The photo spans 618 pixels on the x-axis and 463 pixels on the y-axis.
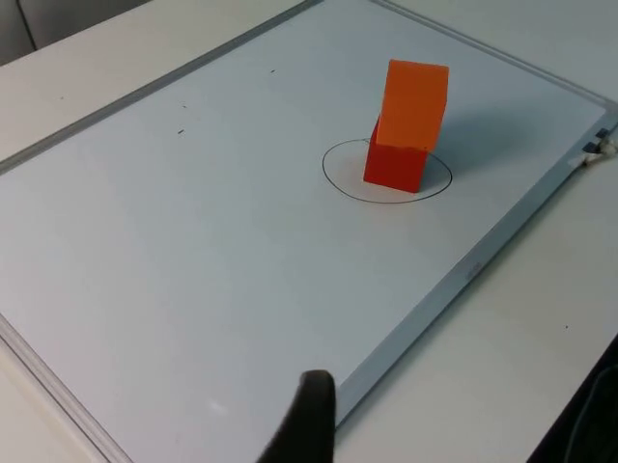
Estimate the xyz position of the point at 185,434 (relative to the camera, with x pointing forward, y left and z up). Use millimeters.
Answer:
(388, 82, -125)

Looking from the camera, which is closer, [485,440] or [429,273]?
[485,440]

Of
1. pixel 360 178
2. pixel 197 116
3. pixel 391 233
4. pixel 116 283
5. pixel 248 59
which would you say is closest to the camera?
pixel 116 283

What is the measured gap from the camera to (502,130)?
0.596m

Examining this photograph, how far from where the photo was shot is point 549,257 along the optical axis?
49.5cm

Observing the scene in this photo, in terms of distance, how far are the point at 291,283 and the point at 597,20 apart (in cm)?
55.8

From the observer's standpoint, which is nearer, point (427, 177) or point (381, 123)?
point (381, 123)

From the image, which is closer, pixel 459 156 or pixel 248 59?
pixel 459 156

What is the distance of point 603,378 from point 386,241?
0.190 m

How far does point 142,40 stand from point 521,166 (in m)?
0.452

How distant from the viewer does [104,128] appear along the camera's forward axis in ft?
1.924

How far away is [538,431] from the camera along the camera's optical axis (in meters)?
0.398

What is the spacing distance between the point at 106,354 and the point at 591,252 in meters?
0.393

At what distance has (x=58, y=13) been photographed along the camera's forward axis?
29.60 inches

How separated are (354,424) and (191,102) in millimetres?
377

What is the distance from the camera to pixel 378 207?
1.711ft

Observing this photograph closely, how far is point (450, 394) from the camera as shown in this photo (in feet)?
1.354

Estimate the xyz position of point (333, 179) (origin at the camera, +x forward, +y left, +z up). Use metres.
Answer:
(0.542, -0.019, 0.057)

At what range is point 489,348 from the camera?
0.437m

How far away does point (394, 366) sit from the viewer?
0.426m

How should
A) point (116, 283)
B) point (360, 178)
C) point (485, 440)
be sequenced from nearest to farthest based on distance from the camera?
point (485, 440)
point (116, 283)
point (360, 178)

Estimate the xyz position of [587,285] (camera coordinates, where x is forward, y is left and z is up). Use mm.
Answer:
(477, -219, -35)

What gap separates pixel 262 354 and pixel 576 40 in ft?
1.829
